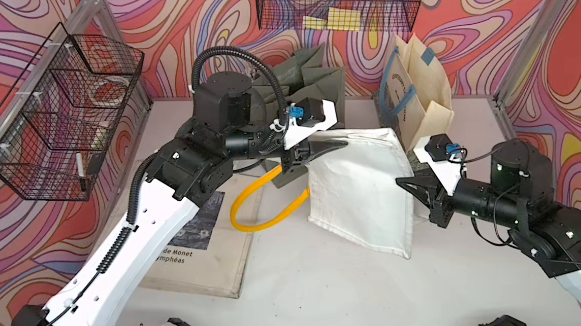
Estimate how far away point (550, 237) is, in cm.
45.6
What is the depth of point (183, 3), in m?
1.008
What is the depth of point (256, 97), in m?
0.488
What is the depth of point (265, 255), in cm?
88.5
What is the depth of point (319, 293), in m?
0.860
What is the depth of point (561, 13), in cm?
98.5
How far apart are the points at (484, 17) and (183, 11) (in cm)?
83.8
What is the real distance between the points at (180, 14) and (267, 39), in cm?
25.1
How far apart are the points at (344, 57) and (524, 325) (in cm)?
81.4
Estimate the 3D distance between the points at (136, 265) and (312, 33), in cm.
84.1
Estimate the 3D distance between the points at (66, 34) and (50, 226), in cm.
42.6
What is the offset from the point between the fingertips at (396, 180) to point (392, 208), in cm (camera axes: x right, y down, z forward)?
0.0, 5.4, 3.0
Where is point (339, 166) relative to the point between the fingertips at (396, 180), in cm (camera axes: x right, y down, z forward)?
-9.5, -2.1, 5.6
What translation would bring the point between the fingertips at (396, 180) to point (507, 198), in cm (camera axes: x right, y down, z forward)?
11.4, 0.6, -15.1
